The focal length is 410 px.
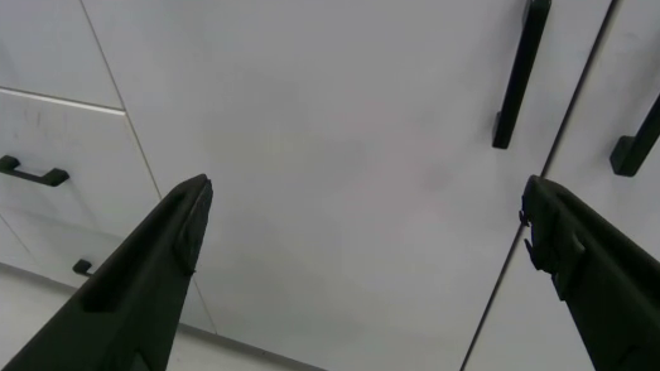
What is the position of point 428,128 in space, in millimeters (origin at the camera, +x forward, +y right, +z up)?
(312, 75, 44)

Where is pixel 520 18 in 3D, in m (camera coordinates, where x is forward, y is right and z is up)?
(0.245, 0.115, 0.101)

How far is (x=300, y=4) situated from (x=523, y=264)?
0.296 meters

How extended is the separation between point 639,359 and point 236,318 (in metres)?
0.591

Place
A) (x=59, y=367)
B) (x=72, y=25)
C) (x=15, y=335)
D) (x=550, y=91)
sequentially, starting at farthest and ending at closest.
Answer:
(x=15, y=335) > (x=72, y=25) > (x=550, y=91) > (x=59, y=367)

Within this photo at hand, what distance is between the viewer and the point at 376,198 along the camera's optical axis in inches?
14.78

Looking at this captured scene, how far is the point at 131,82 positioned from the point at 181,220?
31.8 centimetres

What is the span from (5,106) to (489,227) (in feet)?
1.662

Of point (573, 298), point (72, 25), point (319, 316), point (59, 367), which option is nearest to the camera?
point (59, 367)

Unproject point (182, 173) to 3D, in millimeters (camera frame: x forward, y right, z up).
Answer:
(426, -152, 12)

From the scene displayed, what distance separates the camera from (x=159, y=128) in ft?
1.290

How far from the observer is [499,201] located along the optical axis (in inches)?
13.25

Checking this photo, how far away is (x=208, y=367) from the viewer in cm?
72.8

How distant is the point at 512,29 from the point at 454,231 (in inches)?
7.28

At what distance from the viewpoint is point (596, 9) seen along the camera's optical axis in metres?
0.230

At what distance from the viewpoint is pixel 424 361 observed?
0.543 metres

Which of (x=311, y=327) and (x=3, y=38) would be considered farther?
(x=311, y=327)

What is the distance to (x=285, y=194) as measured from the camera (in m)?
0.405

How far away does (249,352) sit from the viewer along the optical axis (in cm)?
73.7

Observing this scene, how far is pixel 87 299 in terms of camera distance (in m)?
0.077

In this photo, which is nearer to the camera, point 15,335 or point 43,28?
point 43,28

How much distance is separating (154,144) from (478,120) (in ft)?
0.999

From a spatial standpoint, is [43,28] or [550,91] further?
[43,28]
